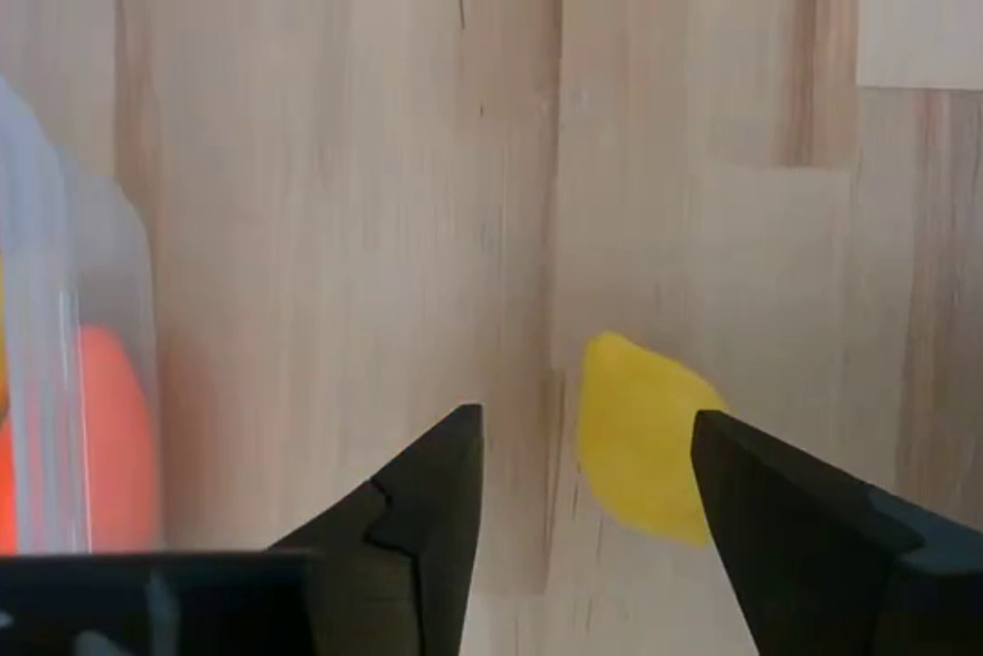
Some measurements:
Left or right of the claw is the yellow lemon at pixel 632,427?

Right

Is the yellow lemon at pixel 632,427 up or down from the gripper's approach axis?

Down

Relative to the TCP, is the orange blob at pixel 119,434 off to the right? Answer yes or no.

No

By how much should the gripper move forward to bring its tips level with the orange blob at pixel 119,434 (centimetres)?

4.8 centimetres

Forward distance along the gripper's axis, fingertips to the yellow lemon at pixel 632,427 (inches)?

1.9 inches

